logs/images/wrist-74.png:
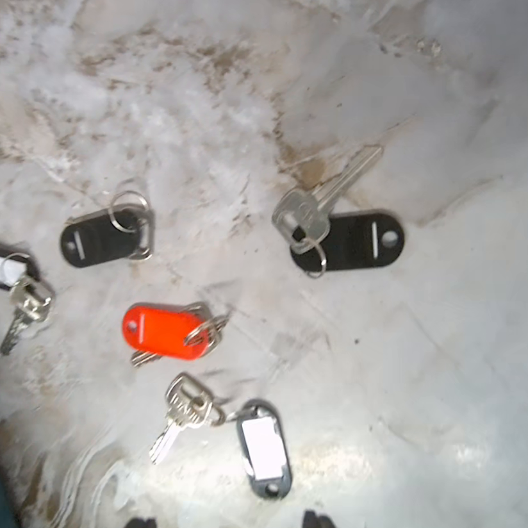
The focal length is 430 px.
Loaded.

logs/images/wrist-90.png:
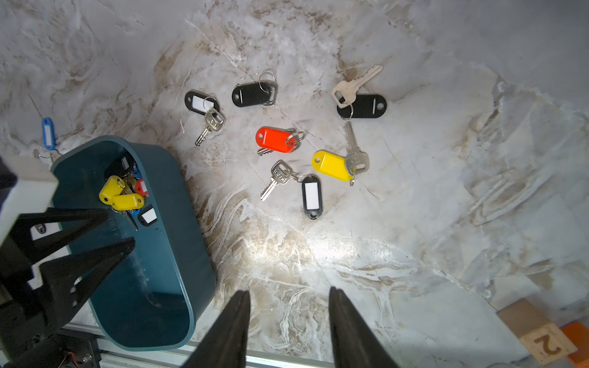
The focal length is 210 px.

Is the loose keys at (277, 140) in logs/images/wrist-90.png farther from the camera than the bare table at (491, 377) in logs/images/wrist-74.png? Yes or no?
yes

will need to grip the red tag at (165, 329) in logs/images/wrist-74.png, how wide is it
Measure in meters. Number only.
0.025

